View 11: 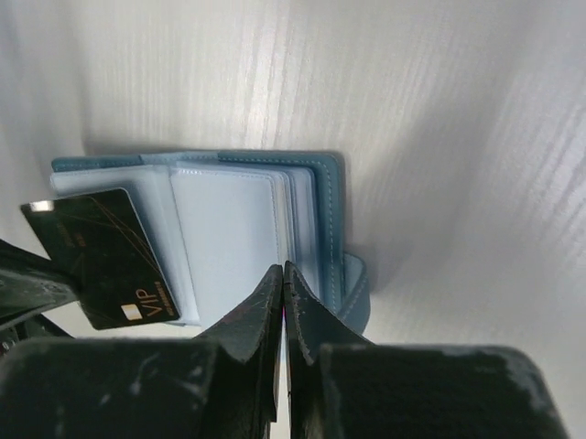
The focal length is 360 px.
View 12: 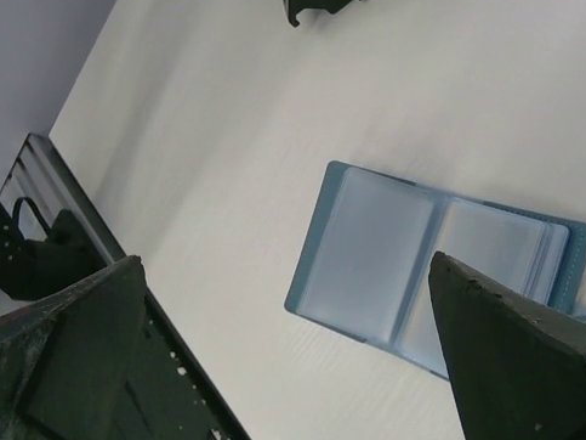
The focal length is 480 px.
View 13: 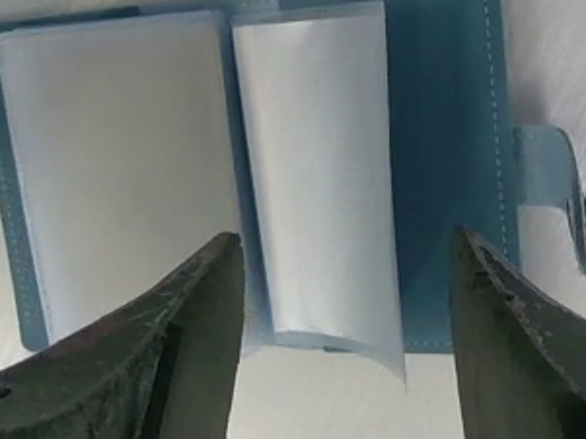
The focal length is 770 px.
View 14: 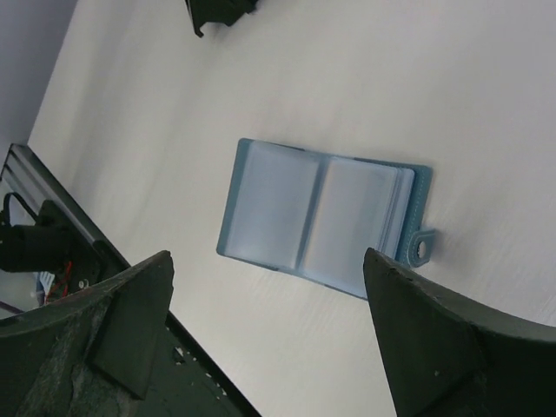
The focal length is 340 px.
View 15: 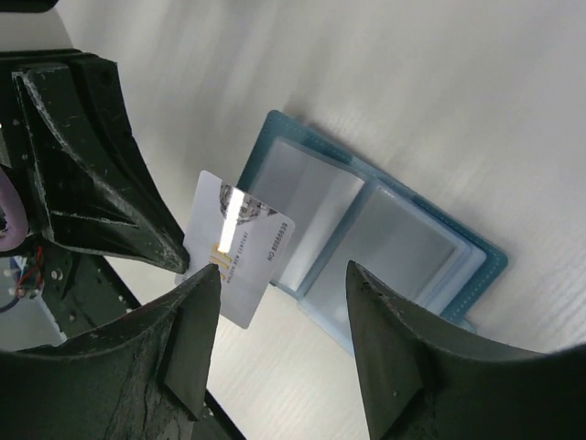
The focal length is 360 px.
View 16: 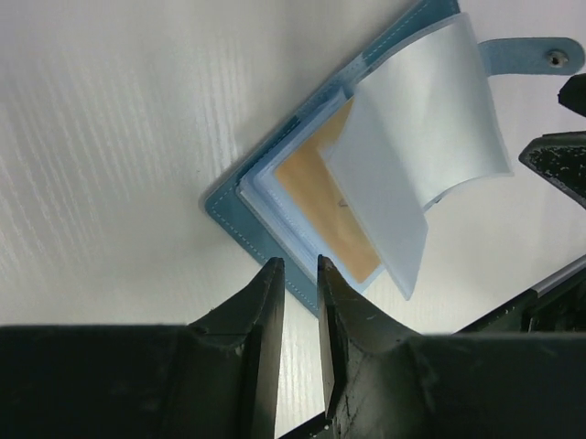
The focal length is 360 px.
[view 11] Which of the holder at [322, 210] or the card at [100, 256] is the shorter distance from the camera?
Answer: The holder
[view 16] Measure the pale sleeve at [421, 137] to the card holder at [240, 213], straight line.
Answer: 105 mm
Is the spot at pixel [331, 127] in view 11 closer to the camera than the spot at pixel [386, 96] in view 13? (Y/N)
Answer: Y
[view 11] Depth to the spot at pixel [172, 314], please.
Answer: 203 mm
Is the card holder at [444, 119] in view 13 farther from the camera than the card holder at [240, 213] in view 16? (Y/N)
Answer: Y
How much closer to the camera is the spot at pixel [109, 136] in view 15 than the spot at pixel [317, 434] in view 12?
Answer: 120 mm
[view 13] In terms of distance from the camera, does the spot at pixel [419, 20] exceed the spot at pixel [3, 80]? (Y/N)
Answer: N
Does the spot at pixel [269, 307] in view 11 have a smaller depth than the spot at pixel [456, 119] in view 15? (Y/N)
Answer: Y
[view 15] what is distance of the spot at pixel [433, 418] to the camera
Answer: 63 mm
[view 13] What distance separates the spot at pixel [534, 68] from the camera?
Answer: 193 mm
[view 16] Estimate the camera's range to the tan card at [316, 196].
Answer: 169 mm
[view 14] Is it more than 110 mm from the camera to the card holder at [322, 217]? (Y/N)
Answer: Y
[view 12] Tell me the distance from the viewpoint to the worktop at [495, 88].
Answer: 285 mm
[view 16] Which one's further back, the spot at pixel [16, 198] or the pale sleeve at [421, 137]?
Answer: The pale sleeve at [421, 137]
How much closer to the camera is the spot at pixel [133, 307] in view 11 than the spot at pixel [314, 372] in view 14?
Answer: 65 mm
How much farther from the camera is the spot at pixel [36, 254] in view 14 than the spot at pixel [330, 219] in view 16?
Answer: 250 mm
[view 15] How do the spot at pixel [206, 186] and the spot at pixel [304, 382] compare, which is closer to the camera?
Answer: The spot at pixel [206, 186]
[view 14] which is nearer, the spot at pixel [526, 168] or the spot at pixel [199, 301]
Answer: The spot at pixel [526, 168]
